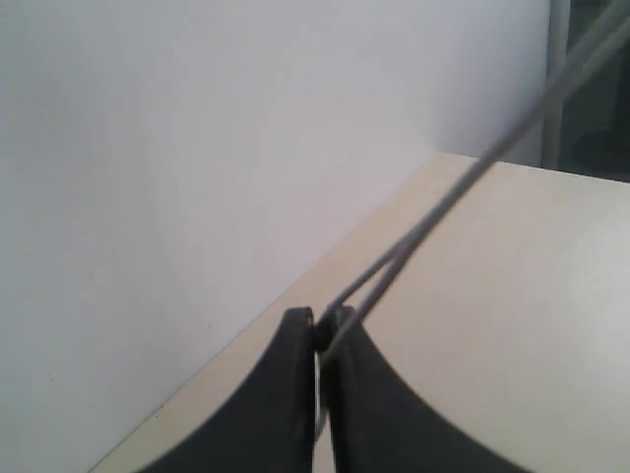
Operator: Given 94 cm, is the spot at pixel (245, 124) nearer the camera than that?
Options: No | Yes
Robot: Yes
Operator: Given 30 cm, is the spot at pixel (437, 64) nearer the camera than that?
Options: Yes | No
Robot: No
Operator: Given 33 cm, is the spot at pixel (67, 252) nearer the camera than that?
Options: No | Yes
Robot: No
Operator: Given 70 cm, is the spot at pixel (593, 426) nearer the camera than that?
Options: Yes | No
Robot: Yes
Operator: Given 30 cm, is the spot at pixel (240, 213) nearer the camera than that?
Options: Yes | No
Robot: No
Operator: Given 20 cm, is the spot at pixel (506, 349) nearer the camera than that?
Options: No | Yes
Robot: No
